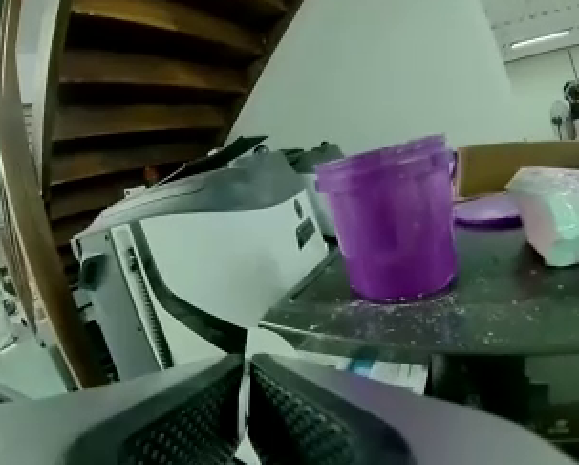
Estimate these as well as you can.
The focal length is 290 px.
### Seen from the camera, which is farther off, pixel (302, 322) or pixel (211, 66)?
[a] pixel (302, 322) [b] pixel (211, 66)
b

### How much depth separates pixel (448, 175) from pixel (339, 138)?
[a] 0.73 m [b] 1.36 m
b

### Is pixel (364, 100) less than 0.71 m out from the lens?
[a] No [b] Yes
a

### Depth to pixel (432, 35), please.
[a] 1.91 m [b] 2.85 m [c] 1.28 m [d] 4.25 m
c

